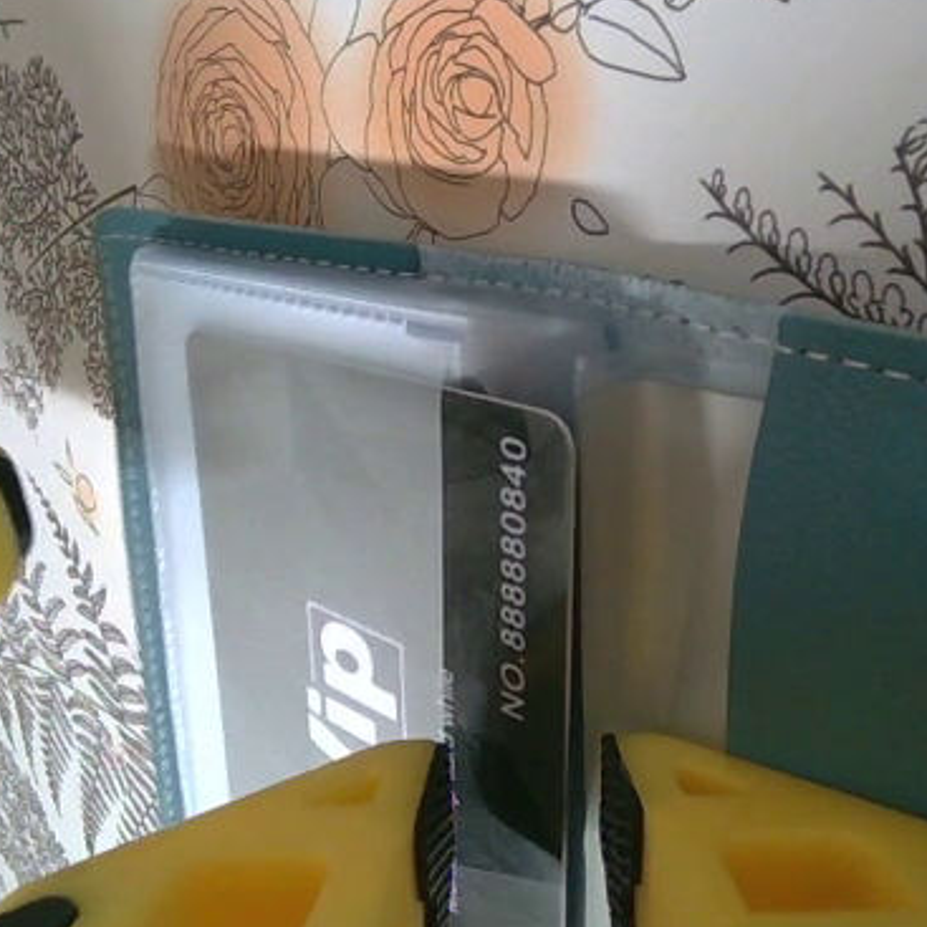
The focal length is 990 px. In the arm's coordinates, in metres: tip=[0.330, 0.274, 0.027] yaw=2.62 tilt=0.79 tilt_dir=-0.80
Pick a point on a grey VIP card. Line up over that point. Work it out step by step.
Grey VIP card: at (503, 534)
Spot straight below the gripper: (527, 781)
Error right in the picture ≈ 0.000 m
Error up in the picture ≈ 0.026 m
Picture right, in the arm's axes = (cos(yaw), sin(yaw)) = (cos(2.62), sin(2.62)) = (-0.867, 0.498)
Picture up, in the arm's axes = (-sin(yaw), cos(yaw)) = (-0.498, -0.867)
Move = error right × picture right + error up × picture up = 0.000 × (-0.867, 0.498) + 0.026 × (-0.498, -0.867) = (-0.013, -0.023) m
Target = tip + move = (0.330, 0.274) + (-0.013, -0.023) = (0.317, 0.251) m
Length of the move = √((-0.013)² + (-0.023)²) = 0.026 m
Lined up to begin with (within 0.02 m)? 0.026 ≥ 0.02, so no
